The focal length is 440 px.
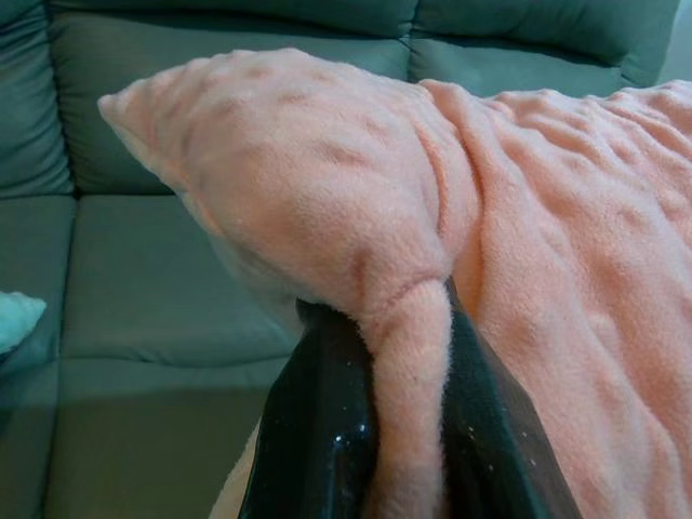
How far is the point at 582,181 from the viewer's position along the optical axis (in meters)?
0.140

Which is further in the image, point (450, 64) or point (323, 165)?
point (450, 64)

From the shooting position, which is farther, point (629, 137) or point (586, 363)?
point (629, 137)

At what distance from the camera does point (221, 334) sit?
0.503 meters

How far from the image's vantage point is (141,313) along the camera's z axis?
50.5 cm

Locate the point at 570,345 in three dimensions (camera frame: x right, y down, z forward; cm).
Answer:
(4.9, 1.9, 9.6)

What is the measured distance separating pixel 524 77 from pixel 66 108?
827 millimetres

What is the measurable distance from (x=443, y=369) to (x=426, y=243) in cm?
2.0

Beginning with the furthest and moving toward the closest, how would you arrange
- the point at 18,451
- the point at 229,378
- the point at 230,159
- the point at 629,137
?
the point at 229,378, the point at 18,451, the point at 629,137, the point at 230,159

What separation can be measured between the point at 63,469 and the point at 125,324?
0.160 meters

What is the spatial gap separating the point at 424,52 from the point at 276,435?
0.905 meters

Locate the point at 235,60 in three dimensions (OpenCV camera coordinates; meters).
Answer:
(-0.041, -0.071, 0.157)

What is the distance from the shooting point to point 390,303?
6.5 cm

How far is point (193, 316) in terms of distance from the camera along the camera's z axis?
0.513m

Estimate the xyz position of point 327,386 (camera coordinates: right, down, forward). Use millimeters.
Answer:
(-3, 17, 60)

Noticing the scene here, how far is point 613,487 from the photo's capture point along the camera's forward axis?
0.080 m

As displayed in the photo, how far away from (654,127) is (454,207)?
5.40 inches

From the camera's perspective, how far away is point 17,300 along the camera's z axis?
430 millimetres

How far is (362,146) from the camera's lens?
0.286ft

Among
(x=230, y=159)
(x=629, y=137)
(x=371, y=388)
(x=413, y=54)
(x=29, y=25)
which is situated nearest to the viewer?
(x=371, y=388)

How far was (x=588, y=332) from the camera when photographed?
0.338 ft

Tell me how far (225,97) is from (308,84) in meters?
0.023

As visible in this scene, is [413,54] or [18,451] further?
[413,54]
